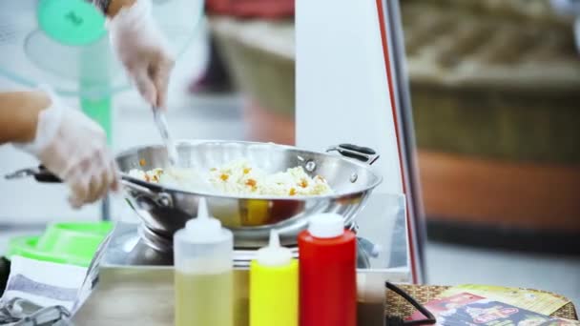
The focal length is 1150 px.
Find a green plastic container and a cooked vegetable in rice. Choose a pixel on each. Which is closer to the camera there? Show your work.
Green plastic container: pixel (62, 243), depth ≈ 184.3 cm
Cooked vegetable in rice: pixel (239, 180), depth ≈ 163.9 cm
Comparison: 163.9 < 184.3
Closer to the camera: cooked vegetable in rice
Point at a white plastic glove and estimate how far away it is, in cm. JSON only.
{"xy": [74, 152], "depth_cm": 159.2}
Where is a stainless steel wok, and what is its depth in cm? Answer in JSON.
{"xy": [254, 208], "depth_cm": 150.5}
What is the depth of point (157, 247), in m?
1.591
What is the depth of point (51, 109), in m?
1.606
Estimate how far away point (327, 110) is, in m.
1.961
